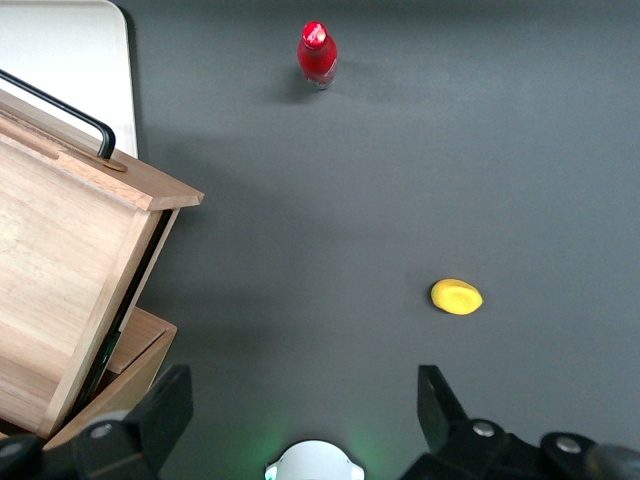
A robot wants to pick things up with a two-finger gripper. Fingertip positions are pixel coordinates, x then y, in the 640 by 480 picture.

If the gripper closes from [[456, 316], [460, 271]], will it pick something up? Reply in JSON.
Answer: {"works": true}

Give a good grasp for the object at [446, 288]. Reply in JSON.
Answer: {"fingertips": [[454, 317], [455, 270]]}

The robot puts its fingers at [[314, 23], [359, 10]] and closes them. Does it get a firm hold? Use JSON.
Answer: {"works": false, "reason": "finger_hits_object"}

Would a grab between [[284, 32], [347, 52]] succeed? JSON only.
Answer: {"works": true}

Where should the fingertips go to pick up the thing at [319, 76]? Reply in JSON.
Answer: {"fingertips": [[292, 45], [340, 46]]}

